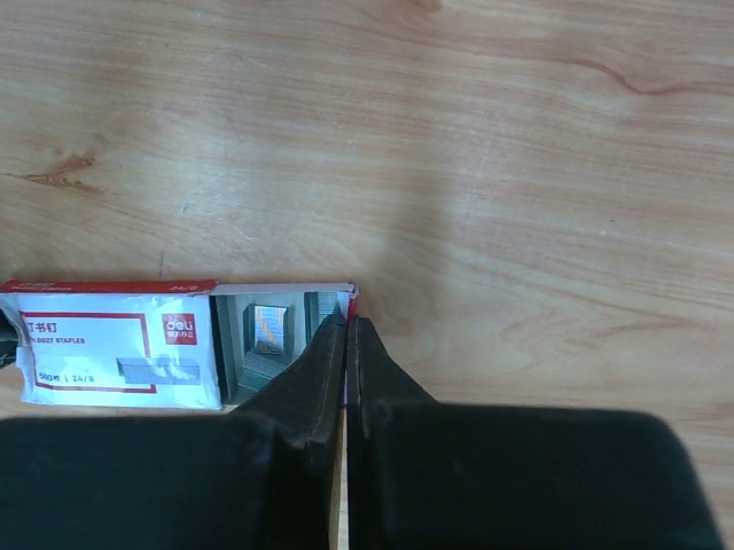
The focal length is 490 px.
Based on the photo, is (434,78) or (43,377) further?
(43,377)

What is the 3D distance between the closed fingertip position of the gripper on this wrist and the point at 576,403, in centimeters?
8.2

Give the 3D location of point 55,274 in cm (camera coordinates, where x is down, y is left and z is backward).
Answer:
(0.0, 10.0, -15.2)

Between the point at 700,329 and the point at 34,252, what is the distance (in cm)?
20.4

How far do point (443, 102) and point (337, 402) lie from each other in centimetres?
8.6

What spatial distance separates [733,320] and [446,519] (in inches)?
6.08

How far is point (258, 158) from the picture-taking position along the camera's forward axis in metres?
0.138

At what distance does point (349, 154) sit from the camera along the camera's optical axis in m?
0.136

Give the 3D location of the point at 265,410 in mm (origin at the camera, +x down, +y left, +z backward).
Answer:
(22, 16, -77)

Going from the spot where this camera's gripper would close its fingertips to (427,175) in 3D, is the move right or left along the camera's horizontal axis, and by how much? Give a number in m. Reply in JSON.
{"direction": "right", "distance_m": 0.029}

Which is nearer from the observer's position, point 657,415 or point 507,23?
point 507,23

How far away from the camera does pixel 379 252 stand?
14.5cm

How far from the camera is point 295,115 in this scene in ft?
0.438

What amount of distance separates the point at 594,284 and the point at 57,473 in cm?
14.3

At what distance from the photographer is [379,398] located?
0.276ft

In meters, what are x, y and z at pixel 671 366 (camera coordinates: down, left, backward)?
(0.027, -0.092, -0.151)

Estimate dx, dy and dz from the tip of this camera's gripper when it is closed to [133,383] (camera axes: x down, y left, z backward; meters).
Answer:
(0.017, 0.060, -0.001)

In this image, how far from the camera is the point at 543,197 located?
0.138 m

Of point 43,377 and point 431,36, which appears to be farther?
point 43,377

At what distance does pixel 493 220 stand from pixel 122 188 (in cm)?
10.9

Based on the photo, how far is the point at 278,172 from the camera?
139 mm

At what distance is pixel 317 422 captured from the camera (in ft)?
0.236

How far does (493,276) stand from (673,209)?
0.167ft

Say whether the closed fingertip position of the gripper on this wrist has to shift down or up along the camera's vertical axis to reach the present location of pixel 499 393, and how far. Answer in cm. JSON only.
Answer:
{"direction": "down", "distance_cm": 2.0}

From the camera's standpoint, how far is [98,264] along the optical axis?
0.150 meters
